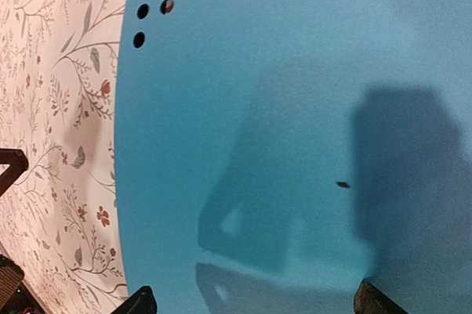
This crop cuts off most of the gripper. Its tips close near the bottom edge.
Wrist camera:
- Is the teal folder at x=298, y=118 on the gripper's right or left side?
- Right
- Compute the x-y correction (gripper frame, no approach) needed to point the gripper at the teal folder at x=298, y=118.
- Right: 1.5 centimetres, up: 6.3 centimetres
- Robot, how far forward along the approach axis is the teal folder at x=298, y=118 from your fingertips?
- 2.7 centimetres
